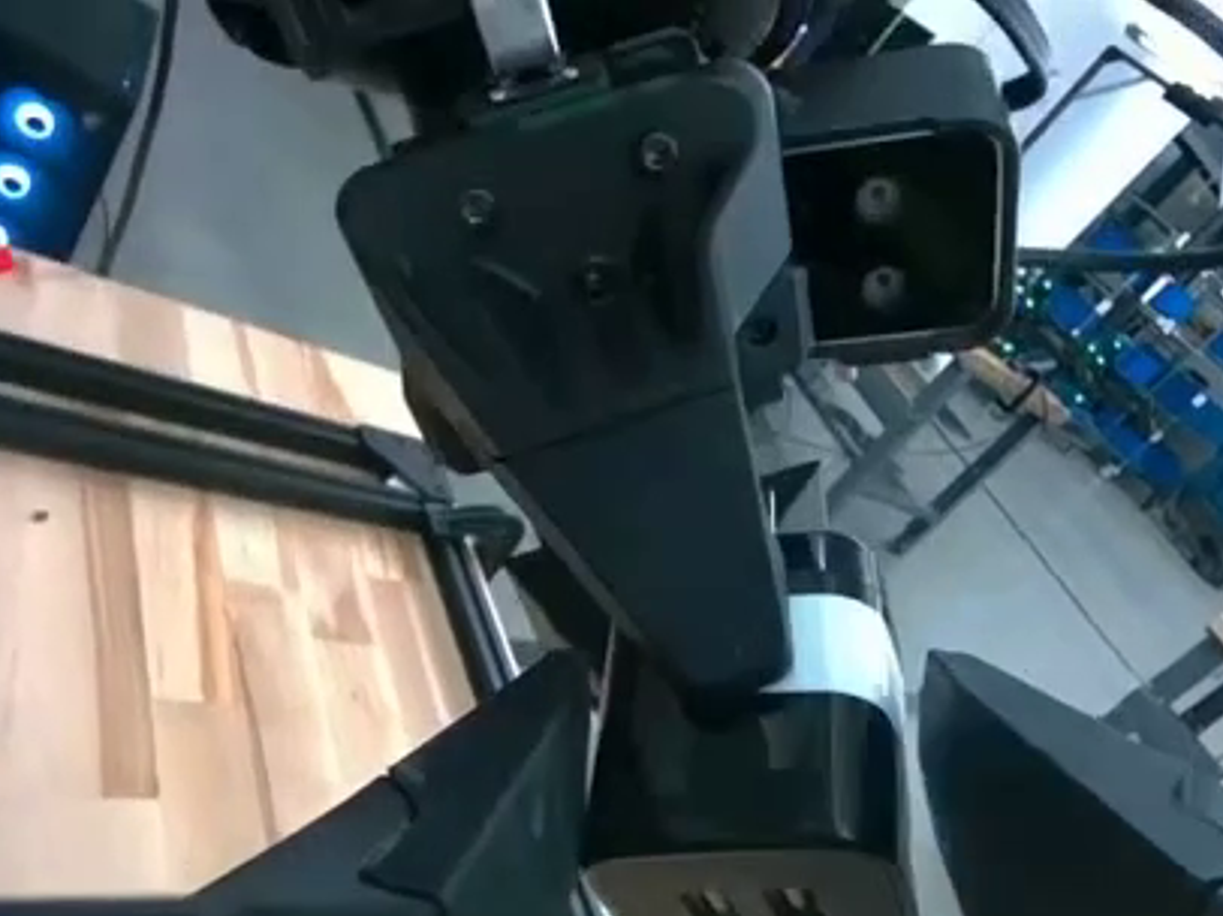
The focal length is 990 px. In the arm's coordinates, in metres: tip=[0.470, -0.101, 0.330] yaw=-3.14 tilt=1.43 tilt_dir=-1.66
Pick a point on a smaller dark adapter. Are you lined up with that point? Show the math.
Smaller dark adapter: pixel (742, 854)
Where the gripper would land, going straight down: (778, 698)
Offset right in the picture: about -0.003 m
Offset up in the picture: about -0.020 m
Picture right, in the arm's axes = (cos(yaw), sin(yaw)) = (cos(-3.14), sin(-3.14)) = (-1.000, -0.002)
Picture up, in the arm's axes = (-sin(yaw), cos(yaw)) = (0.002, -1.000)
Move = offset right * picture right + offset up * picture up = -0.003 * (-1.000, -0.002) + (-0.020) * (0.002, -1.000) = (0.003, 0.020) m
New position = tip + move = (0.470, -0.101) + (0.003, 0.020) = (0.473, -0.081) m
Distance to move = sqrt(0.003^2 + 0.020^2) = 0.02022 m
Lined up (within 0.02 m)? 0.02022 >= 0.02, so no
